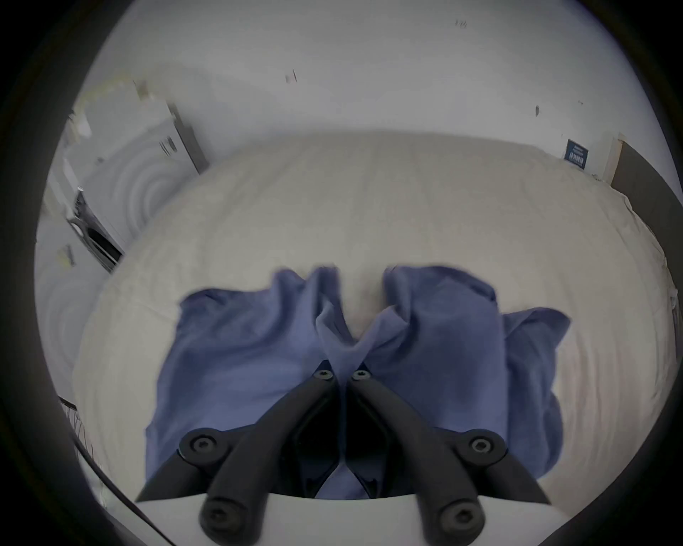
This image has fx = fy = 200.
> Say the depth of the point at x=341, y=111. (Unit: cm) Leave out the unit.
61.0
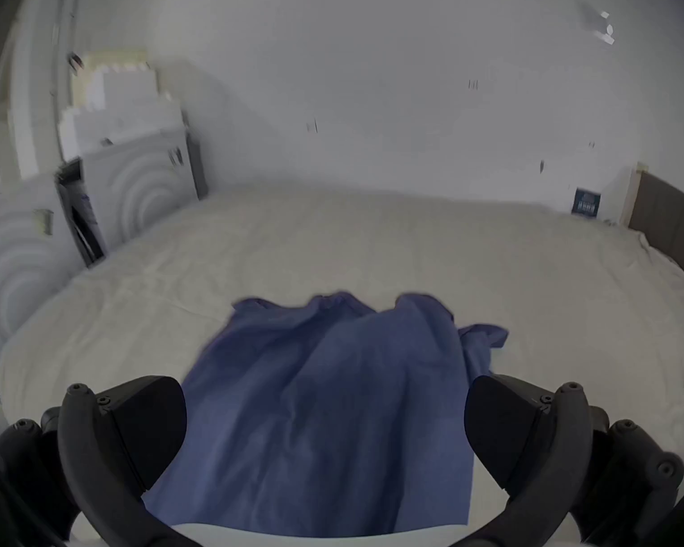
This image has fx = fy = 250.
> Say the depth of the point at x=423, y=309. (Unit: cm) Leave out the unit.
35.1
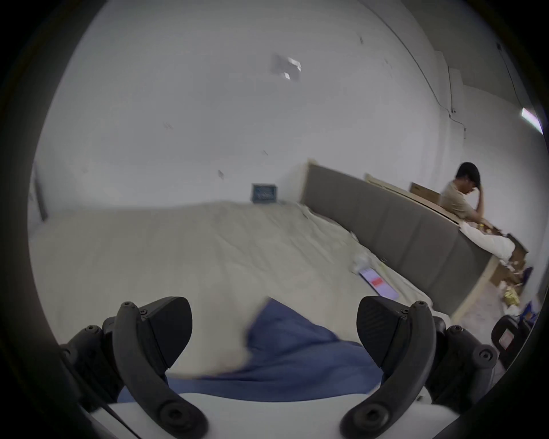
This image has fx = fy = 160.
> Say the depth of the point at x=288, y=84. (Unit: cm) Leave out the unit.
85.1
